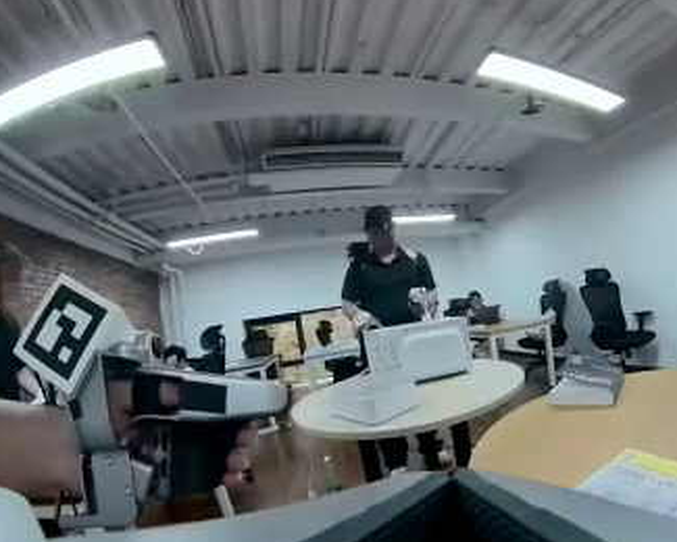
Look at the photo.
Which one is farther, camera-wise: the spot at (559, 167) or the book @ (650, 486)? The more distant is the spot at (559, 167).
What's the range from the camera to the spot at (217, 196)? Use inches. It's about 146 inches away.
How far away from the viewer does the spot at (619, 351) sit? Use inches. About 83 inches from the camera.
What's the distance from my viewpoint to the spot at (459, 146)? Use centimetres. 370 centimetres, roughly.
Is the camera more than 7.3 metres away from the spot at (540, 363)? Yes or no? No
